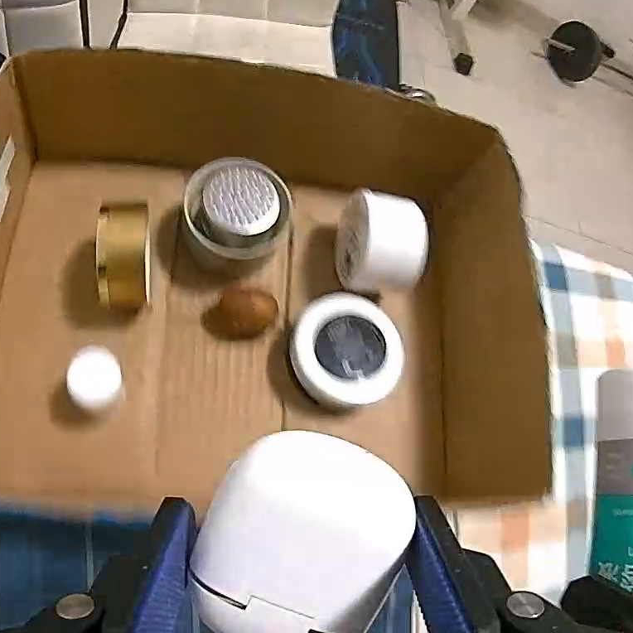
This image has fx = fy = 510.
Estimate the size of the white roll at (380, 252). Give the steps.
Physical size ~ 6.3 cm
Opposite edges: (378, 292), (385, 194)
Size in the image = sqrt((385 - 378)**2 + (292 - 194)**2) = 98 px
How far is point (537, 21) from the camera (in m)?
1.681
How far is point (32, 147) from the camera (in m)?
0.300
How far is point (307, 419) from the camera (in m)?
0.327
